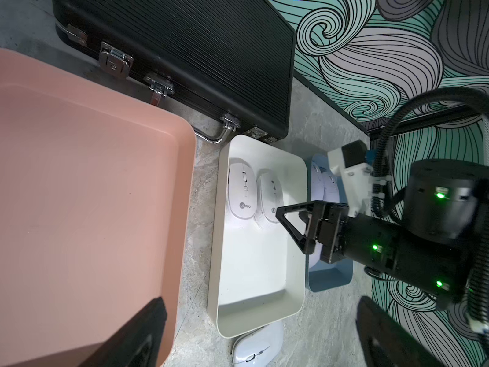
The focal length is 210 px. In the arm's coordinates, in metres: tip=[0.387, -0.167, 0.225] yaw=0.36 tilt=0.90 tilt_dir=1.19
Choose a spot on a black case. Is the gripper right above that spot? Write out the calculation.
Black case: at (218, 46)
Spot straight below the gripper: (148, 251)
Gap right in the picture ≈ 0.050 m
Gap up in the picture ≈ 0.248 m
Picture right, in the arm's axes = (cos(yaw), sin(yaw)) = (cos(0.36), sin(0.36)) = (0.936, 0.352)
Picture up, in the arm's axes = (-sin(yaw), cos(yaw)) = (-0.352, 0.936)
Move = gap right × picture right + gap up × picture up = 0.050 × (0.936, 0.352) + 0.248 × (-0.352, 0.936) = (-0.040, 0.250) m
Goal = tip + move = (0.387, -0.167) + (-0.040, 0.250) = (0.347, 0.083) m
Distance to move = √((-0.040)² + 0.250²) = 0.253 m
Lined up (within 0.02 m)? 0.253 ≥ 0.02, so no
